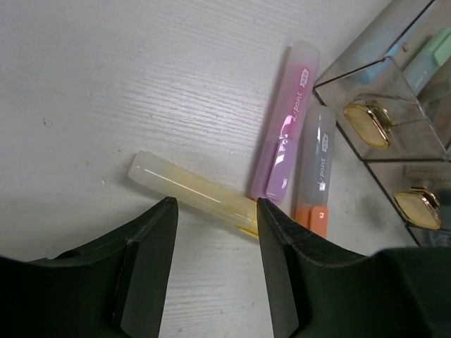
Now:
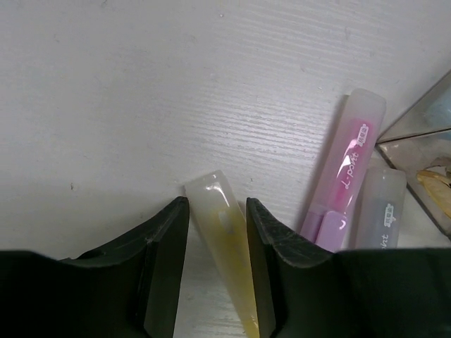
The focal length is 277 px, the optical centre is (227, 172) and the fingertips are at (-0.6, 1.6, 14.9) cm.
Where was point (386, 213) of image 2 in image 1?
[323, 141]
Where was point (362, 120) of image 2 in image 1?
[303, 65]
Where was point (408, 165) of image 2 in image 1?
[337, 103]
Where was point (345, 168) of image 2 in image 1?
[292, 105]
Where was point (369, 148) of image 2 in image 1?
[309, 90]
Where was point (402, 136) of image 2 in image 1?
[333, 77]
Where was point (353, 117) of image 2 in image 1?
[296, 63]
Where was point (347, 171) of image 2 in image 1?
[294, 107]
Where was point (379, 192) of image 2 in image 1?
[317, 126]
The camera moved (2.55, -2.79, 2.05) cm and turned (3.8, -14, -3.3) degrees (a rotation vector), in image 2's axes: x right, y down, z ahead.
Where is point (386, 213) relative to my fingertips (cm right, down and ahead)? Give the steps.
Match in image 1: (323, 141)
Lens distortion: small
Corrected for the turn = (323, 141) rotated by (-3.8, 14, 3.3) degrees = (408, 165)
Parallax in y = 165 - 213 = -48 px
Pixels from centre = 165 - 172 = -7 px
Depth = (focal length * move down - pixels from centre * move ahead) / parallax = (277 * (-2.79) - (-7) * 2.05) / (-48) = (-772.83 - (-14.35)) / (-48) = -758.48 / (-48) = 15.8 cm
Right of the camera = (x - centre x) * depth / focal length = (386 - 227) * 15.8 / 277 = 9.1 cm
Down from the camera = (y - centre y) * depth / focal length = (213 - 172) * 15.8 / 277 = 2.3 cm
From the fingertips = (right, down, depth) - fingertips = (9.1, 2.3, 15.8) - (-0.6, 1.6, 14.9) = (9.7, 0.7, 0.9) cm
Between the fingers? no
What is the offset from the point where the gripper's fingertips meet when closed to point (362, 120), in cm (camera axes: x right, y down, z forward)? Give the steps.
Match in image 1: (303, 65)
Lens distortion: small
Corrected for the turn = (303, 65) rotated by (-3.8, 14, 3.3) degrees = (386, 82)
Parallax in y = 82 - 120 = -38 px
Pixels from centre = 82 - 172 = -90 px
Depth = (focal length * move down - pixels from centre * move ahead) / parallax = (277 * (-2.79) - (-90) * 2.05) / (-38) = (-772.83 - (-184.5)) / (-38) = -588.33 / (-38) = 15.5 cm
Right of the camera = (x - centre x) * depth / focal length = (362 - 227) * 15.5 / 277 = 7.6 cm
Down from the camera = (y - centre y) * depth / focal length = (120 - 172) * 15.5 / 277 = -2.9 cm
From the fingertips = (right, down, depth) - fingertips = (7.6, -2.9, 15.5) - (-0.6, 1.6, 14.9) = (8.2, -4.5, 0.6) cm
Between the fingers? no
